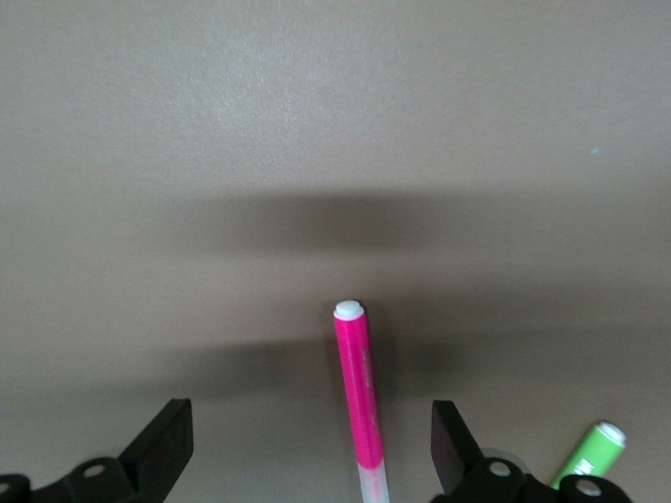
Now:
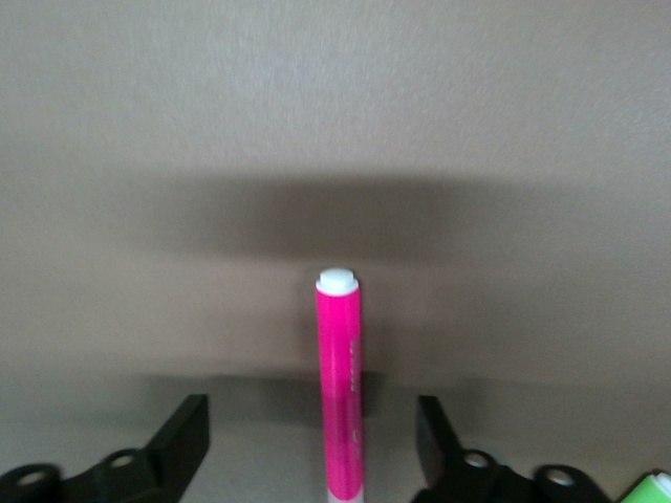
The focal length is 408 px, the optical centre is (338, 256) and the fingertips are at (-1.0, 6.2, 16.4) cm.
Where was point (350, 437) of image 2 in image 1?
[370, 422]
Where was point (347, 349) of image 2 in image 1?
[360, 356]
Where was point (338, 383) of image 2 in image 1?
[357, 383]
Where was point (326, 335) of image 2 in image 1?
[344, 349]
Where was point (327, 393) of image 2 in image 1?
[350, 394]
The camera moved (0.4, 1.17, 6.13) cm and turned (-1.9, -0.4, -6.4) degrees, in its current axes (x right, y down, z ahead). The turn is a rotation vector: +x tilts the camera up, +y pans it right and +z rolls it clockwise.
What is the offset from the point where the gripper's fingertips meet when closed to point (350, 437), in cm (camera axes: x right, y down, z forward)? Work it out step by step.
Match in image 1: (370, 422)
Lens distortion: small
With the camera's turn undone = (370, 422) rotated by (1.9, 0.4, 6.4) degrees = (355, 409)
Disparity in y = 409 - 437 = -28 px
Pixels from centre = 409 - 256 = 153 px
Depth = (focal length * move down - pixels from centre * move ahead) / disparity = (408 * 1.17 - 153 * 6.13) / (-28) = (477.36 - 937.89) / (-28) = -460.53 / (-28) = 16.4 cm
Right of the camera = (x - centre x) * depth / focal length = (350 - 338) * 16.4 / 408 = 0.5 cm
Down from the camera = (y - centre y) * depth / focal length = (437 - 256) * 16.4 / 408 = 7.3 cm
From the fingertips = (right, down, depth) - fingertips = (0.5, 7.3, 16.4) - (-1.0, 6.2, 16.4) = (1.5, 1.1, 0.0) cm
Would closing now pinch that exact spot? maybe
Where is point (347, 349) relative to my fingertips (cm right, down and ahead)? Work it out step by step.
Match in image 1: (360, 356)
Lens distortion: small
With the camera's turn undone = (360, 356) rotated by (1.9, 0.4, 6.4) degrees = (352, 344)
Disparity in x = 352 - 347 = 5 px, too small to triangulate
Depth by eye: about 14.8 cm
Right of the camera = (x - centre x) * depth / focal length = (347 - 338) * 14.8 / 408 = 0.3 cm
Down from the camera = (y - centre y) * depth / focal length = (349 - 256) * 14.8 / 408 = 3.4 cm
From the fingertips = (right, down, depth) - fingertips = (0.3, 3.4, 14.8) - (-1.0, 6.2, 16.4) = (1.3, -2.8, -1.6) cm
Would closing now pinch that exact spot? no
